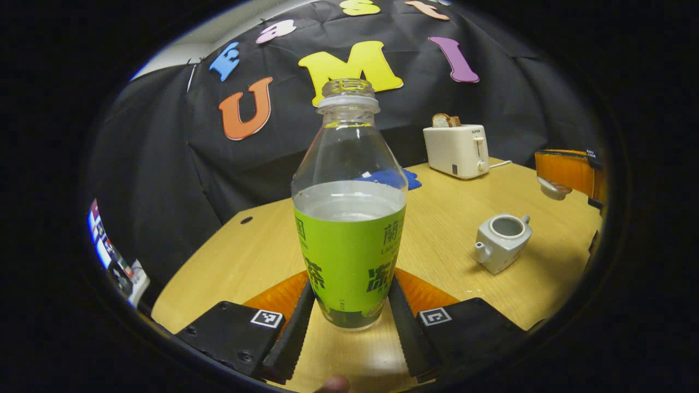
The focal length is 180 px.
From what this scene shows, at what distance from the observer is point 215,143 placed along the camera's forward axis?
54.5cm

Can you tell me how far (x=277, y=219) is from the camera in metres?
0.464

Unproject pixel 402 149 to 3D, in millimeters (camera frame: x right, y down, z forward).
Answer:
(188, -196, 563)

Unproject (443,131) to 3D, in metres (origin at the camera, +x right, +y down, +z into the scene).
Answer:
(0.253, -0.206, 0.383)

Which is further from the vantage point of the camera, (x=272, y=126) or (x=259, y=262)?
(x=272, y=126)

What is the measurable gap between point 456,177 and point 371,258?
482 millimetres

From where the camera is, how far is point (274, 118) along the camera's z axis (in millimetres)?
523

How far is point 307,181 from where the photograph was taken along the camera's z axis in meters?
0.078

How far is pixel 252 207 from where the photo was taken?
68.1cm

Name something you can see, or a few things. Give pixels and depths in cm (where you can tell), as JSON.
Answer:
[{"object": "table", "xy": [251, 256], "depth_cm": 30.3}, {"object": "open teapot", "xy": [502, 240]}, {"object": "lid", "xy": [551, 188]}]

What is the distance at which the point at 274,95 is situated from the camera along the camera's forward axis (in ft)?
1.619

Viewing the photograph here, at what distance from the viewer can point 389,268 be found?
9.0 cm

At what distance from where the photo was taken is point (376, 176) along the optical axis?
7.6 cm

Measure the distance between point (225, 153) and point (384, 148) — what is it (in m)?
0.741

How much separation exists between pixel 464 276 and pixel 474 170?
1.091 ft

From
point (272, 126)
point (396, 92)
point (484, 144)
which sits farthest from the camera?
point (272, 126)

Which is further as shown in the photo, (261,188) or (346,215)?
(261,188)

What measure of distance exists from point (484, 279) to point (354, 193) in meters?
0.202
